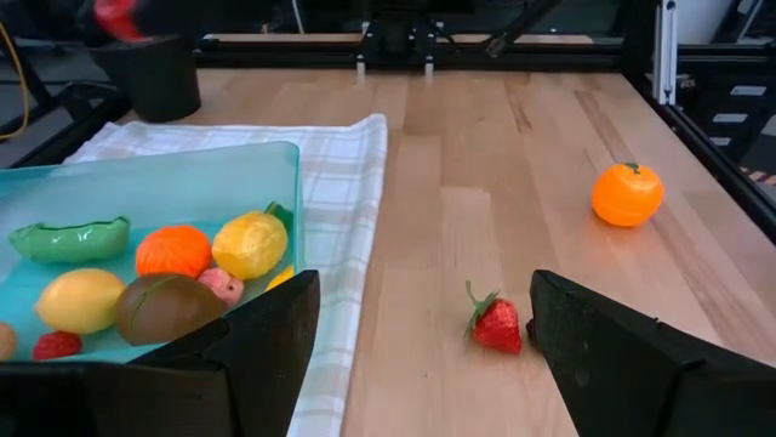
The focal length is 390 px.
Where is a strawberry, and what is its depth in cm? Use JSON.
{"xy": [494, 328], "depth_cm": 25.0}
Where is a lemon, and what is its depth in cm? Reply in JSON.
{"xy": [251, 238], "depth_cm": 27.8}
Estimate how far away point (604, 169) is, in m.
0.415
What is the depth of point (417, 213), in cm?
36.6
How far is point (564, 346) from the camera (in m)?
0.088
